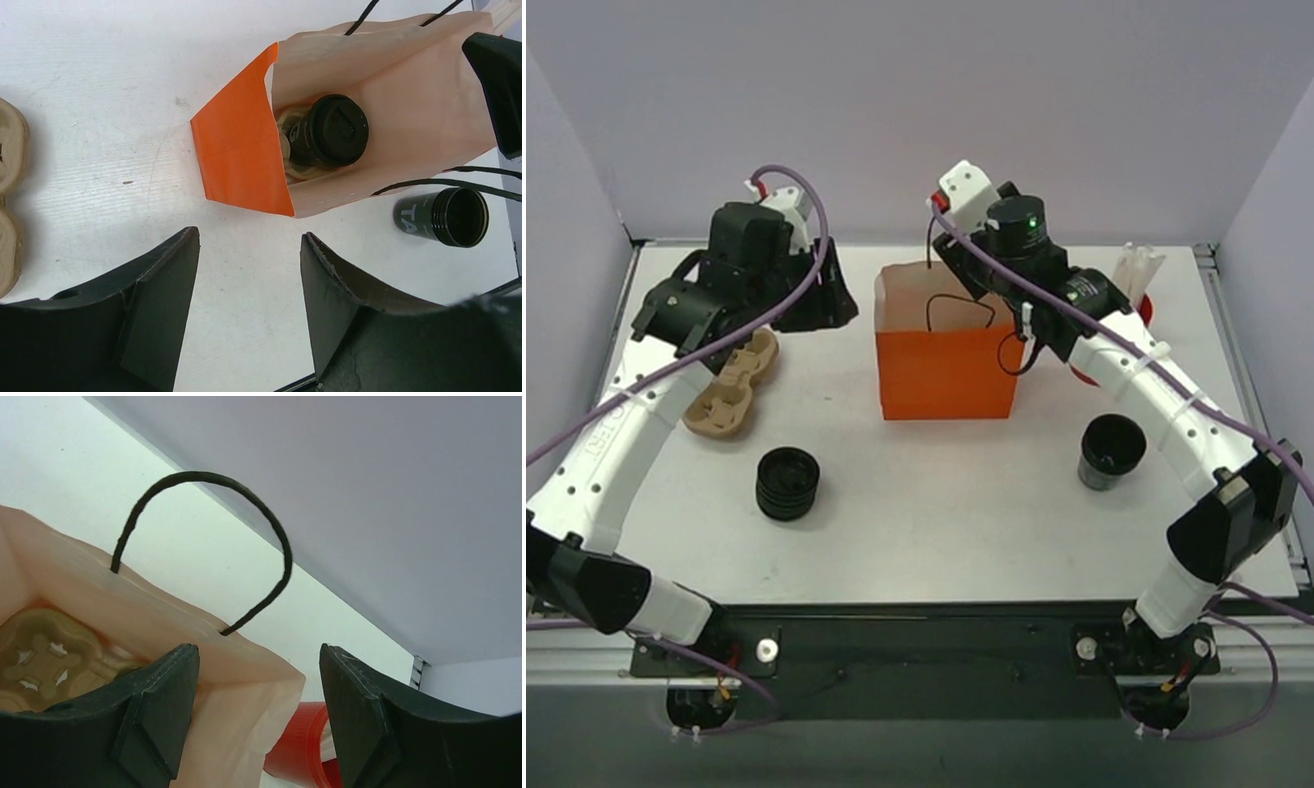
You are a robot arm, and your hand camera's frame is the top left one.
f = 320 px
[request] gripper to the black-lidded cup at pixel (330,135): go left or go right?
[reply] right
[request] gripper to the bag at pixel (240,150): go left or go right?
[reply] left
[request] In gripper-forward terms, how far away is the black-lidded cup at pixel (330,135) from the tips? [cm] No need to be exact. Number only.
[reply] 22
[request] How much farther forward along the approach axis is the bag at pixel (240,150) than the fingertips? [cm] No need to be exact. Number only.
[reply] 12
